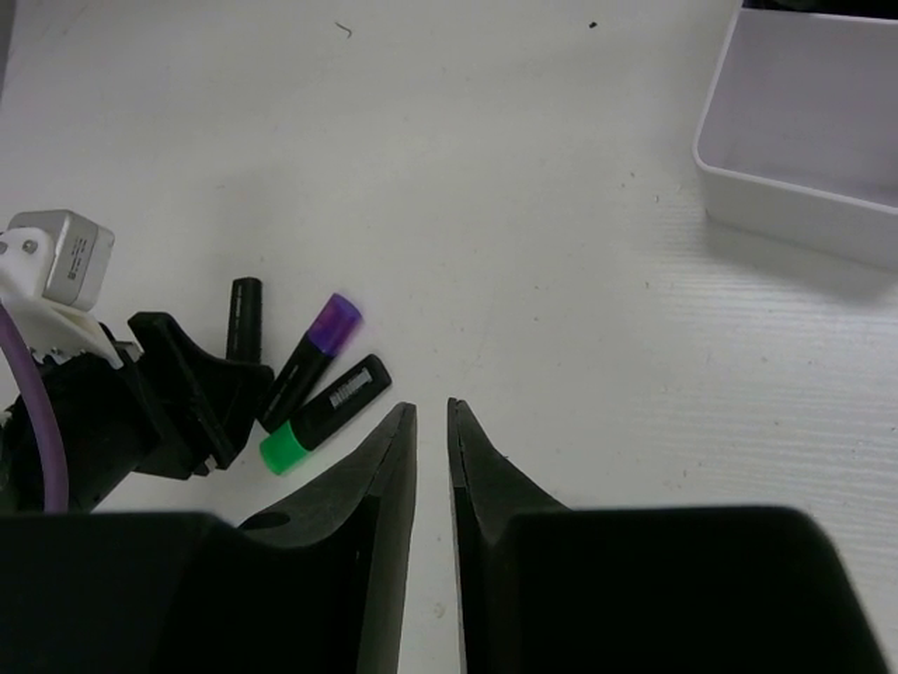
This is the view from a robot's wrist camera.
Would a move to the left bring the gripper in line with the white plastic organiser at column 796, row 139?
(A) Yes
(B) No
B
Along the direction of approach, how far does the white plastic organiser lie ahead of the tips?
(A) 4 centimetres
(B) 8 centimetres
(C) 14 centimetres
C
Distance from the end of the fingers to the purple marker, please.
(A) 22 centimetres
(B) 12 centimetres
(C) 39 centimetres
(D) 7 centimetres
A
